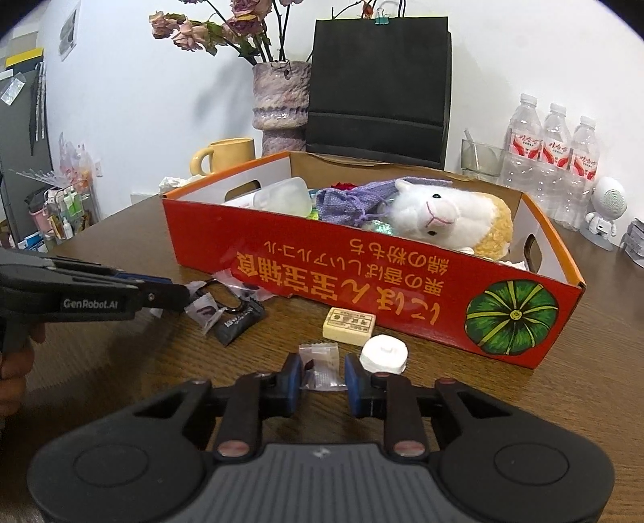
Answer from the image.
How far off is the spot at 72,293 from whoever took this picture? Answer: Around 4.0 inches.
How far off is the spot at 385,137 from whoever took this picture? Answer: Around 18.1 inches.
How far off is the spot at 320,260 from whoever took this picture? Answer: Around 7.6 inches.
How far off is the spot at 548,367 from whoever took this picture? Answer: Around 6.7 inches.
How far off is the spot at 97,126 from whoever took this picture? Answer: Around 40.3 inches.
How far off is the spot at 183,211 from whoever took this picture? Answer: Around 8.9 inches.
